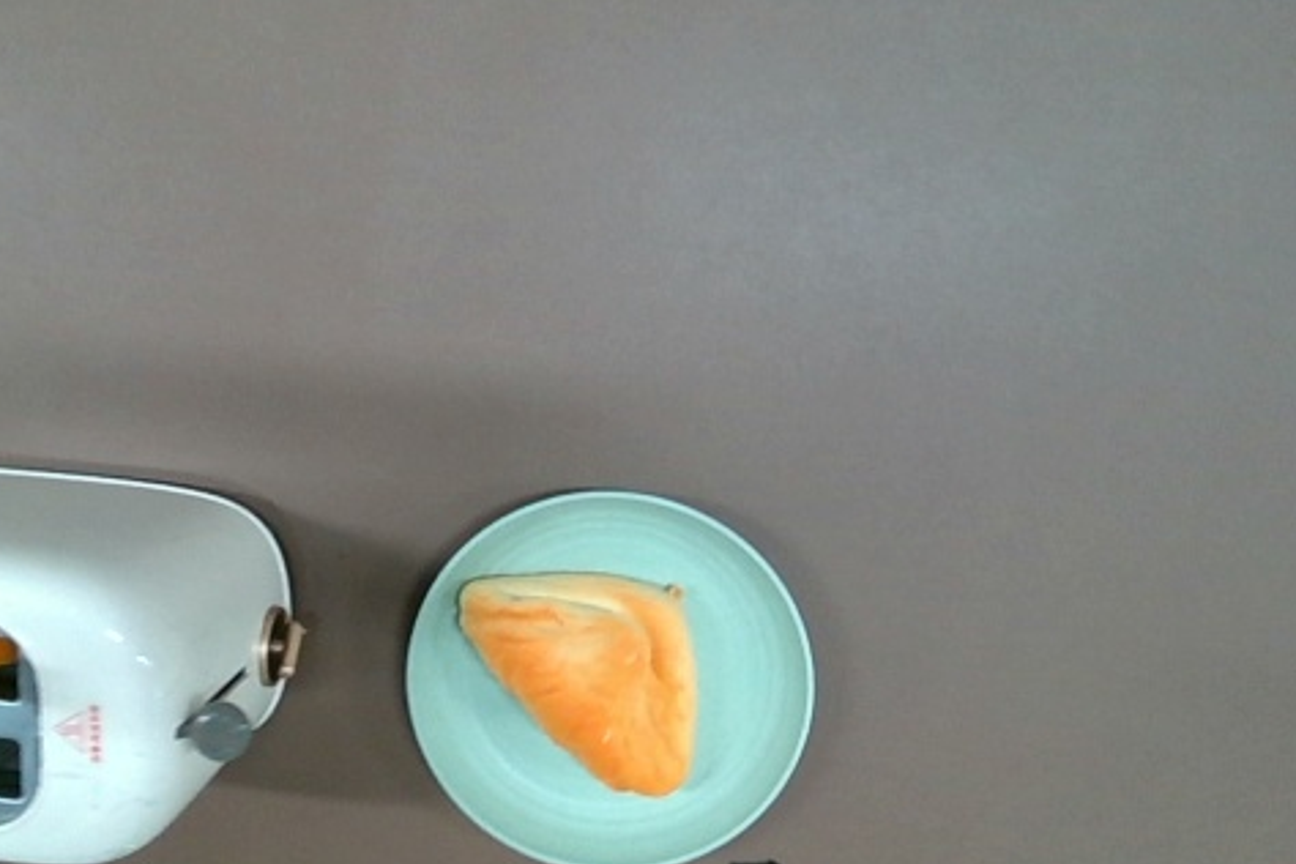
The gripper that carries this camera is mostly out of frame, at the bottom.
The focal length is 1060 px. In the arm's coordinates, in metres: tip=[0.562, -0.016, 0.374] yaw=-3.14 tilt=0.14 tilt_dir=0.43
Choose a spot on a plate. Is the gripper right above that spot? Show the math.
Plate: pixel (520, 788)
Going straight down, the gripper lands at: (577, 461)
Gap right in the image ≈ -0.029 m
Gap up in the image ≈ -0.171 m
Image right, in the arm's axes = (cos(yaw), sin(yaw)) = (cos(-3.14), sin(-3.14)) = (-1.000, -0.002)
Image up, in the arm's axes = (-sin(yaw), cos(yaw)) = (0.002, -1.000)
Move = gap right × image right + gap up × image up = -0.029 × (-1.000, -0.002) + (-0.171) × (0.002, -1.000) = (0.029, 0.171) m
New position = tip + move = (0.562, -0.016) + (0.029, 0.171) = (0.591, 0.155) m
Length of the move = √(0.029² + 0.171²) = 0.173 m
Lined up (within 0.02 m)? 0.173 ≥ 0.02, so no
